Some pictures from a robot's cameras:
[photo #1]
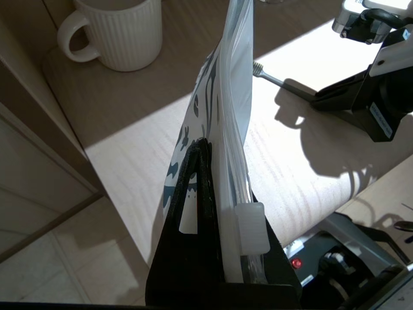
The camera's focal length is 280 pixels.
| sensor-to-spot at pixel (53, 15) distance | 31 cm |
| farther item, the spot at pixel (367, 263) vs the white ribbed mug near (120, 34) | the spot at pixel (367, 263) |
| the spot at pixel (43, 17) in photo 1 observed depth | 31 cm |
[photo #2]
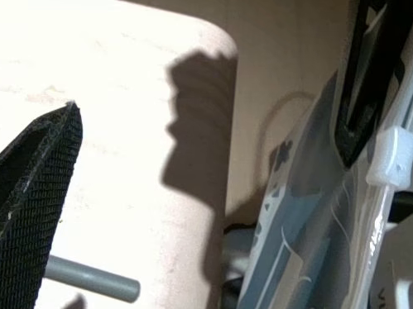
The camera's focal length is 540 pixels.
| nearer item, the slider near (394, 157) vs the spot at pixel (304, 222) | the slider near (394, 157) |
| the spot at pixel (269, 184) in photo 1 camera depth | 32 cm |
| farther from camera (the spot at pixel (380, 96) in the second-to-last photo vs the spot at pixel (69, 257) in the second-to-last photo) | the spot at pixel (69, 257) in the second-to-last photo |
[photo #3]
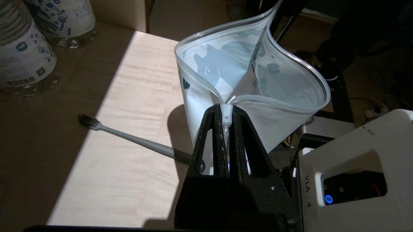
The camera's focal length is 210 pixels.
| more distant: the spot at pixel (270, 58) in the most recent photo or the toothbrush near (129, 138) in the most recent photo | the toothbrush near (129, 138) in the most recent photo |
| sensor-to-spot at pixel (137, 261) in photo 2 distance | 30 cm |
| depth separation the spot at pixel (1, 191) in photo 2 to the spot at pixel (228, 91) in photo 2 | 28 cm |
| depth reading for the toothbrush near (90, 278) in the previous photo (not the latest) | 28 cm |
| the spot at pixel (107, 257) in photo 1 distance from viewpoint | 103 cm |
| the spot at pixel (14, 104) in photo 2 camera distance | 32 cm |
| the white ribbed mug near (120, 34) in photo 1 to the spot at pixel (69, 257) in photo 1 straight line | 99 cm |
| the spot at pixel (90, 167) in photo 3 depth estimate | 23 cm |
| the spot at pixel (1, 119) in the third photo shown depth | 24 cm |
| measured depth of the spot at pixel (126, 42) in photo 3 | 32 cm |
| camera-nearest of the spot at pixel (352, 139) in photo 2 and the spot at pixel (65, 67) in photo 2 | the spot at pixel (352, 139) in photo 2 |
